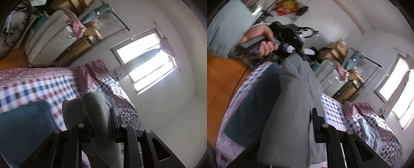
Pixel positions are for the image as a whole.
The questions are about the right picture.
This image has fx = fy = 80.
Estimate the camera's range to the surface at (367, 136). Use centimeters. 39 centimeters
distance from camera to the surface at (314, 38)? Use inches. 53 inches
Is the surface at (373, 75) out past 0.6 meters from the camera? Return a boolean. true
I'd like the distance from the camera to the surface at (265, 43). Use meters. 0.13 meters
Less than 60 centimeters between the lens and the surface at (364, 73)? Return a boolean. false
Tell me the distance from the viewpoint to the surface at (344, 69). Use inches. 46 inches
